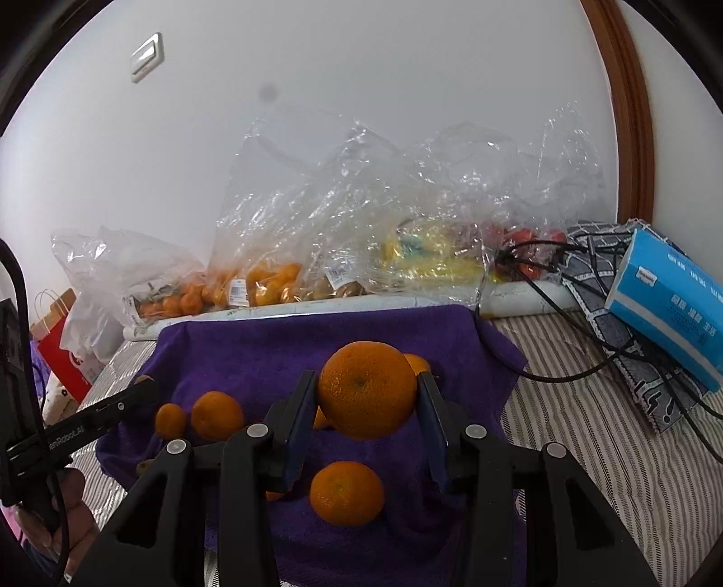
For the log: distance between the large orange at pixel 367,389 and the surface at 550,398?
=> 154mm
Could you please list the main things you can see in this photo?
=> Oranges, purple cloth, plastic bags, gripper, cables, blue package
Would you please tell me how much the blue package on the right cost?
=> Sorry, I can't tell its price.
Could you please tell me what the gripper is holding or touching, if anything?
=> The gripper is holding an orange between its two black fingers.
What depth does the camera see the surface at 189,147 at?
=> 332mm
